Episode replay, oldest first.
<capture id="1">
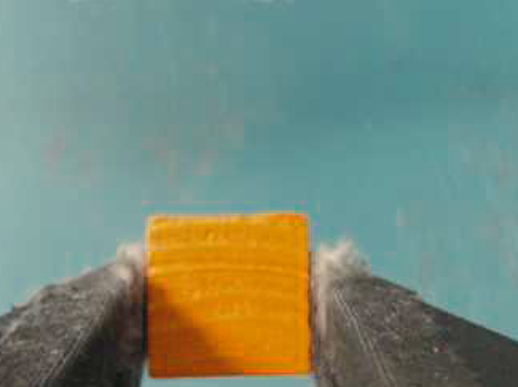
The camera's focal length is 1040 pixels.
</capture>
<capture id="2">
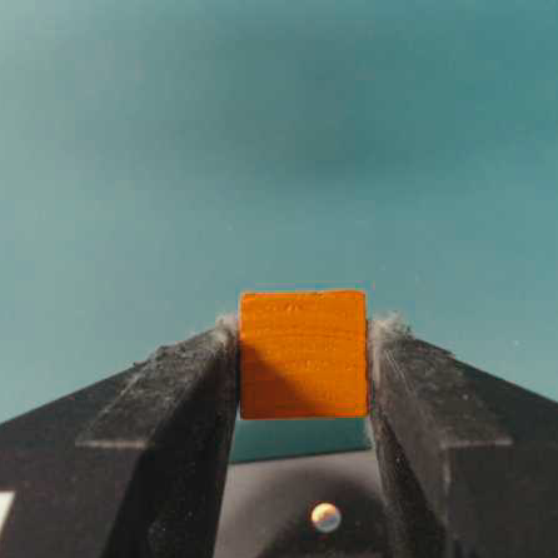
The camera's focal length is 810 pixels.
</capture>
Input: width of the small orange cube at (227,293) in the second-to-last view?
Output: 2.2 cm or so.
